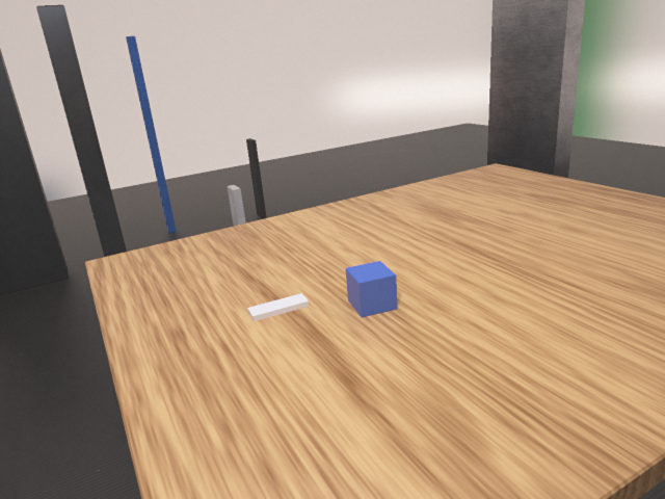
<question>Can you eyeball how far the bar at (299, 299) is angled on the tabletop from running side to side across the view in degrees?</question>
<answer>24</answer>
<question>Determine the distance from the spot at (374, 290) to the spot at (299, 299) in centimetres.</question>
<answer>10.6</answer>
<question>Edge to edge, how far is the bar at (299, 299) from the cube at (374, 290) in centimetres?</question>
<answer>5.1</answer>
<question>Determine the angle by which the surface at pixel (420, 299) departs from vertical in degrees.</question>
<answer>90</answer>
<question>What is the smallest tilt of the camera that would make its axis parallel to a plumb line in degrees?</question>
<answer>68</answer>
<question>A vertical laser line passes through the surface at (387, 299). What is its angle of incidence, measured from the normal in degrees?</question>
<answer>90</answer>
